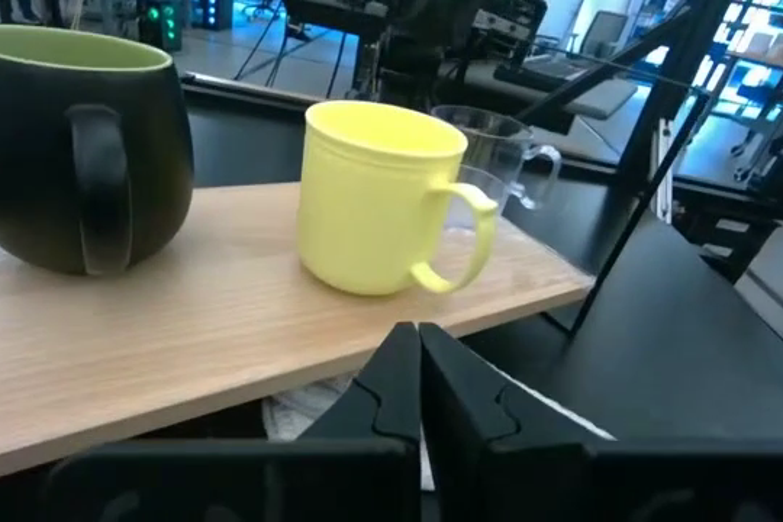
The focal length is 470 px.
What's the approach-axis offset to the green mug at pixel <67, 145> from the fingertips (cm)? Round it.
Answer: 10 cm
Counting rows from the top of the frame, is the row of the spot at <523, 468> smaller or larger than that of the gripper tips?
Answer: larger
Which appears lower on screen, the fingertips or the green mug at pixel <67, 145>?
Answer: the fingertips
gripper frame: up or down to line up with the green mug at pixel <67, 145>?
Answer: up
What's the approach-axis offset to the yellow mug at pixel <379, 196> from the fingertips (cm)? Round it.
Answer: 14 cm
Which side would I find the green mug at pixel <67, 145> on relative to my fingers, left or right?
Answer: left
